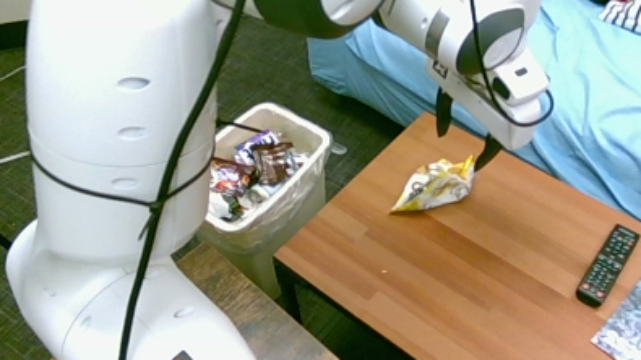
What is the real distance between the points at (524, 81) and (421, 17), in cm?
17.6
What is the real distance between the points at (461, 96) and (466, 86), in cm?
2.1
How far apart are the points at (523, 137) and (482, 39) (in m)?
0.198
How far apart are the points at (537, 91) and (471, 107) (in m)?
0.113
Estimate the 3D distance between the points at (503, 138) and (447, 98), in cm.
12.7
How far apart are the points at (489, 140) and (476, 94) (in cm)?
7.1
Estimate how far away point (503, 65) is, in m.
0.818
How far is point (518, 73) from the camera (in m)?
0.817
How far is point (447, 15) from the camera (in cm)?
71.2
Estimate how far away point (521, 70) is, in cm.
82.2
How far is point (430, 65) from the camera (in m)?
0.950
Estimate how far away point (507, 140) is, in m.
0.864
